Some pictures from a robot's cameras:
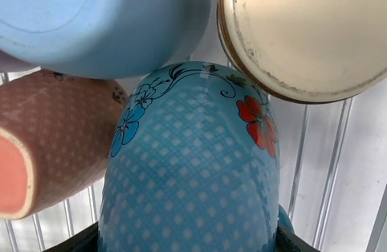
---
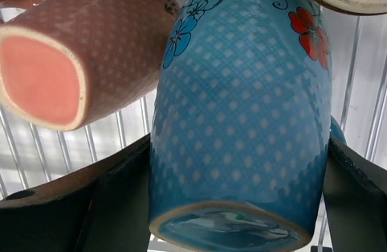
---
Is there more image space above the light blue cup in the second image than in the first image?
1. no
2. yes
1
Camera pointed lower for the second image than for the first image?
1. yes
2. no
1
